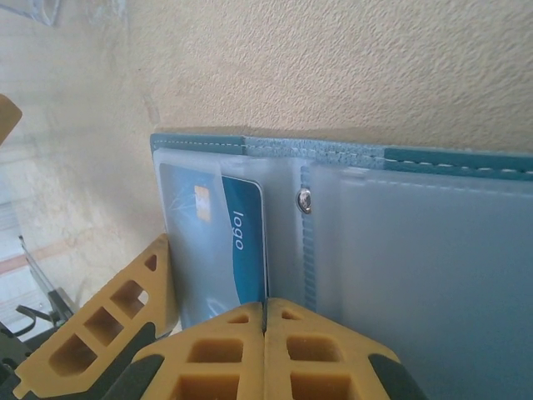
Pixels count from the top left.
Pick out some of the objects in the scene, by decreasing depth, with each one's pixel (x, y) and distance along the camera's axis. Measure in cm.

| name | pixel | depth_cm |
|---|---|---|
| clear plastic object | [202, 258] | 11.9 |
| clear plastic object | [437, 270] | 6.5 |

